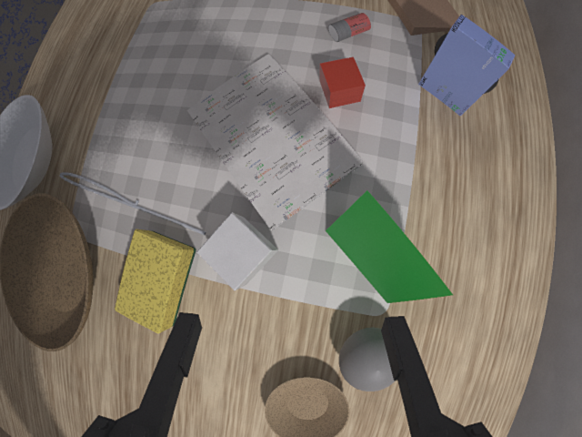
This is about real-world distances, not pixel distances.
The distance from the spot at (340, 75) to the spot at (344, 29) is 8 cm.
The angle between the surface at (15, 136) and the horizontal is 52°.
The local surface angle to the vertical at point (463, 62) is 0°.
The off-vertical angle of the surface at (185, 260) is 0°.
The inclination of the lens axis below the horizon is 83°.
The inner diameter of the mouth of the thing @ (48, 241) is 20 cm.
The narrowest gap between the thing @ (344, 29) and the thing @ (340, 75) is 5 cm.
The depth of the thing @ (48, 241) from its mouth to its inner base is 5 cm.
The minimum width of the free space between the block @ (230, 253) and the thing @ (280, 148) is 1 cm.
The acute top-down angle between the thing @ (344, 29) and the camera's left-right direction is 28°.
